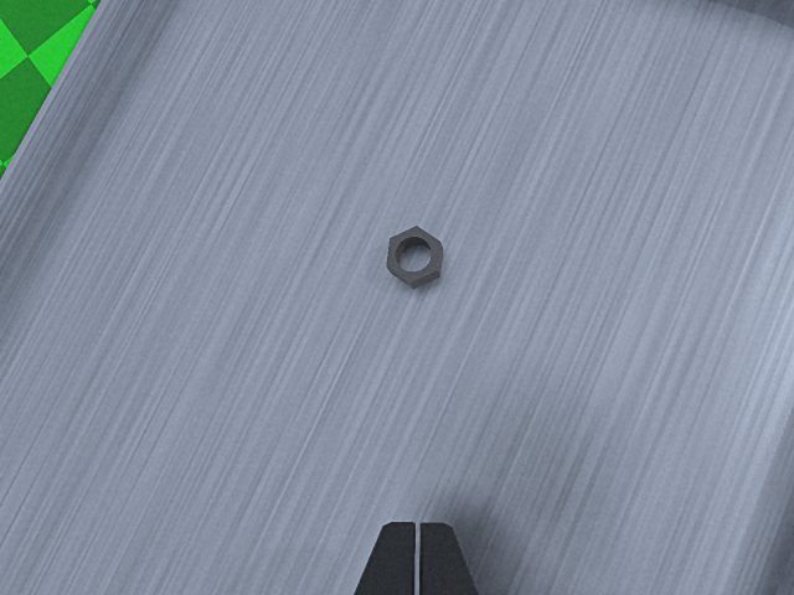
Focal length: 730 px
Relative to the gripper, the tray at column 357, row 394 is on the left.
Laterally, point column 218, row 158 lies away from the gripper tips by 2.2 inches to the left.
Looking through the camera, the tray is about 7.1 inches away.
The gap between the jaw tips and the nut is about 2.9 inches.
